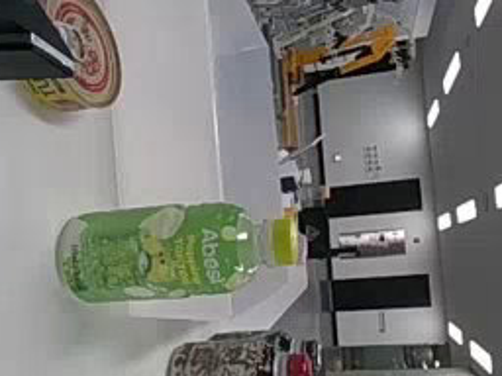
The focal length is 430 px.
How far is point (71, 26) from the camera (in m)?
0.264
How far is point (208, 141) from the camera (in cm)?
32.8
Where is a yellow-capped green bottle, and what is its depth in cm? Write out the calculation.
Pixel: (153, 253)
Endpoints: (57, 259), (297, 244)
Size in the image = √((297 - 57)² + (259 - 244)²) = 240 px
Real size ≈ 15.8 cm
Distance = focal length · real size / size in the image = 430 · 15.8 / 240 = 28.3 cm
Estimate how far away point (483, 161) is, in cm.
592.4
